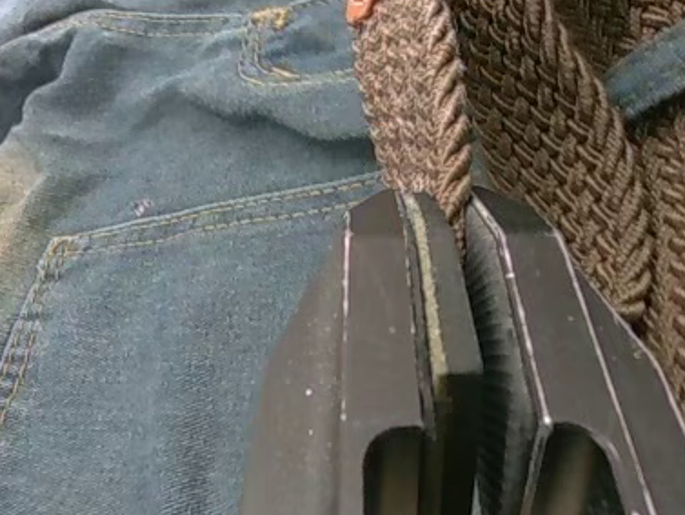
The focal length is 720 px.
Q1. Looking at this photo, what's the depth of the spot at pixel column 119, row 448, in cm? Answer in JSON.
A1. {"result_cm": 21.5}

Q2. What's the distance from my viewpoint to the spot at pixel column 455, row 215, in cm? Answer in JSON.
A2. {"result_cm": 8.7}

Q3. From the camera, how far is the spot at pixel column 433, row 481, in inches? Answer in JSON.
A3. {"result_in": 2.6}

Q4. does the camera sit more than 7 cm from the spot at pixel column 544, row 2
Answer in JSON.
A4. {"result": true}

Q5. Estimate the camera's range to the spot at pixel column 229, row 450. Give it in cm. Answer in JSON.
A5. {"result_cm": 19.4}

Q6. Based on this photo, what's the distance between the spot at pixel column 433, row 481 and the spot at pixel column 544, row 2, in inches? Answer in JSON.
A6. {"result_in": 3.2}

